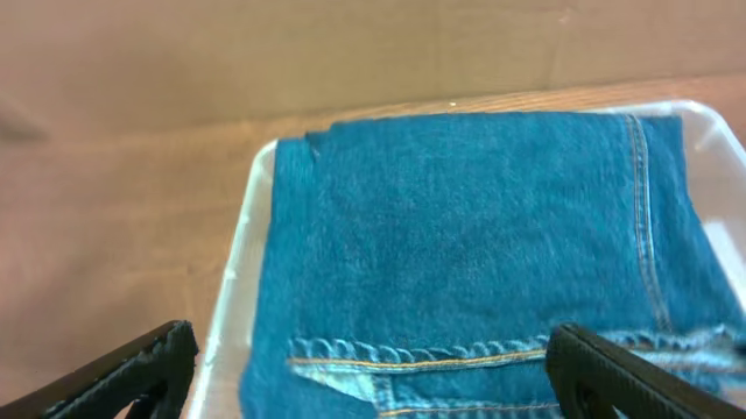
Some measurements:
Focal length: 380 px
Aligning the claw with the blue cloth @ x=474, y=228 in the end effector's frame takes 76 mm to the right and 58 mm down.
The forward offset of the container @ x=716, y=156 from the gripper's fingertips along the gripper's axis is 198 mm.
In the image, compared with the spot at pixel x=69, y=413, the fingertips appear higher.
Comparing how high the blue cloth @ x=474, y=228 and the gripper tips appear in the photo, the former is higher.
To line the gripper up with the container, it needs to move 255 mm to the right.
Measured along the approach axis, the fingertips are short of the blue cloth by 174 mm.
